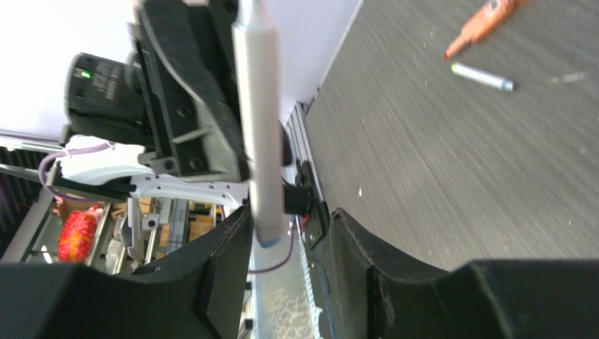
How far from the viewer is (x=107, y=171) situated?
405mm

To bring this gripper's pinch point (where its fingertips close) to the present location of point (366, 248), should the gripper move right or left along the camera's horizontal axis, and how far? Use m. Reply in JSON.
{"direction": "right", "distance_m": 0.024}

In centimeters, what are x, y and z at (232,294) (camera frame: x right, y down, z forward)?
(-2.0, 3.9, 9.8)

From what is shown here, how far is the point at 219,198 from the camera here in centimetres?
56.5

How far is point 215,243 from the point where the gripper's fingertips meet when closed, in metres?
0.059

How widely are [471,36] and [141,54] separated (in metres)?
0.316

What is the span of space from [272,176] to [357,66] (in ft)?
1.644

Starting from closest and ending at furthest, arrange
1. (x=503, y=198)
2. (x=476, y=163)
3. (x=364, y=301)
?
(x=364, y=301) < (x=503, y=198) < (x=476, y=163)

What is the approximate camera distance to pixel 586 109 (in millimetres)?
226

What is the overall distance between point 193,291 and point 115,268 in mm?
4151

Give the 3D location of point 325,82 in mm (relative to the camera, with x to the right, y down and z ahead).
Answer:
(68, -203, 683)

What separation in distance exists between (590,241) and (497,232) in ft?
0.216

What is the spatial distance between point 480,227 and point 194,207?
451.2 centimetres

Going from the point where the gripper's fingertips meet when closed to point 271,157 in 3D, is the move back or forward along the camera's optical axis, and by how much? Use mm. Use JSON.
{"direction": "back", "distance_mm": 38}

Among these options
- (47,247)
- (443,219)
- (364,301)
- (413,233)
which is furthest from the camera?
(47,247)

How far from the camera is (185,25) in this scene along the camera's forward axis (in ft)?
0.517

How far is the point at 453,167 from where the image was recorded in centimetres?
32.8

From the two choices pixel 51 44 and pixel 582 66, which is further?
pixel 51 44

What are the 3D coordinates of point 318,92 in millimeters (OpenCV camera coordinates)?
(54, -188, 709)

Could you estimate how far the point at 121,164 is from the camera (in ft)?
1.266

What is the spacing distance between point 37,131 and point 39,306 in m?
0.975

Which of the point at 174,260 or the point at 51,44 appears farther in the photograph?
the point at 51,44

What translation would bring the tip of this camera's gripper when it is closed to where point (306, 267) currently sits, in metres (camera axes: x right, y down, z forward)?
(0.024, 0.173, 0.471)

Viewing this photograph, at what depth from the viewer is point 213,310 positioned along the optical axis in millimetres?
77

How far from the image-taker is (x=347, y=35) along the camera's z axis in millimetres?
617

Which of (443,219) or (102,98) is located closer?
(102,98)

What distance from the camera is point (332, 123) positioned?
62.0cm
